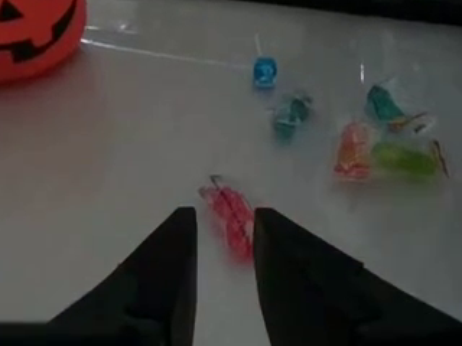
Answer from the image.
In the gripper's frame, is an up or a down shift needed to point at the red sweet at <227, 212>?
down
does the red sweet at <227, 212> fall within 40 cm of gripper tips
yep
